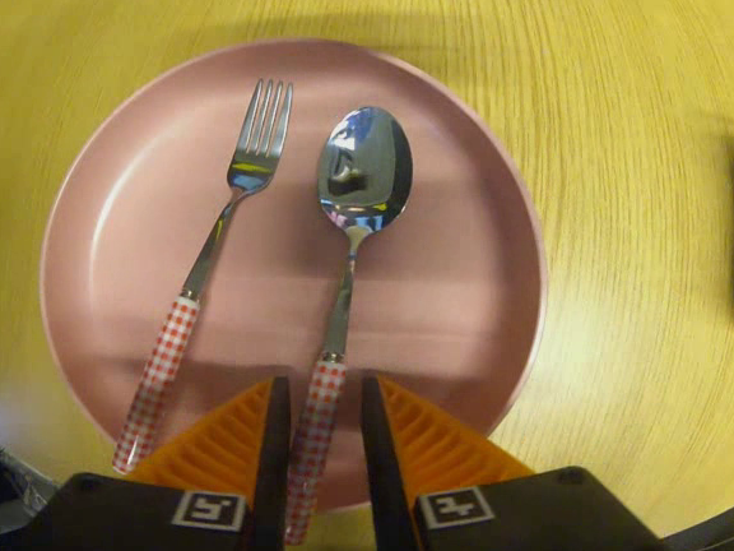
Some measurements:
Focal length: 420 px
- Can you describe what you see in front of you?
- A round pink plate holds a metal fork and a metal spoon, both with red and white checked handles. My gripper's two black and orange fingers reach in from the bottom of the view, on either side of the spoon's handle.
- Estimate the true distance between the pink round plate at pixel x=472, y=285 and the spot at x=255, y=450.
- about 9.8 cm
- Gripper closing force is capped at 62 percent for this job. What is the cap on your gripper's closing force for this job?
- My closing force is capped at 62 percent.
- what is distance of the spot at x=255, y=450 to the camera
- about 10.1 cm
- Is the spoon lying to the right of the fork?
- Yes, it is.
- what is distance of the pink round plate at pixel x=472, y=285 to the camera
- about 15.1 cm
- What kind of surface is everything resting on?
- A light, wood-grain tabletop.
